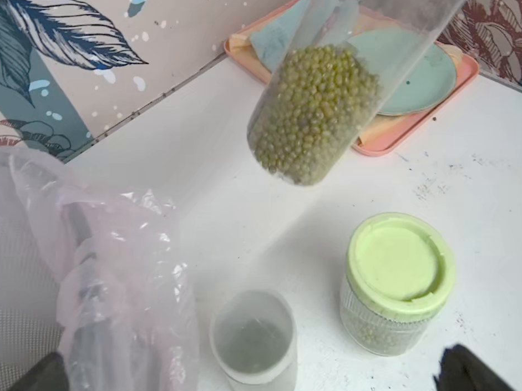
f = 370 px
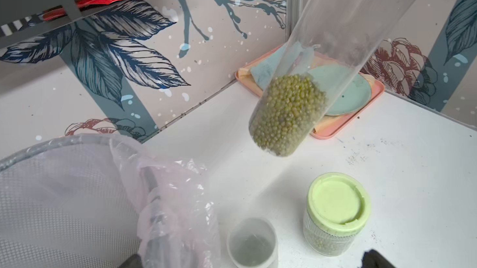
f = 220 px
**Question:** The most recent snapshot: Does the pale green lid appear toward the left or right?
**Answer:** right

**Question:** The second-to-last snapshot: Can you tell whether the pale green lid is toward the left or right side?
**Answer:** right

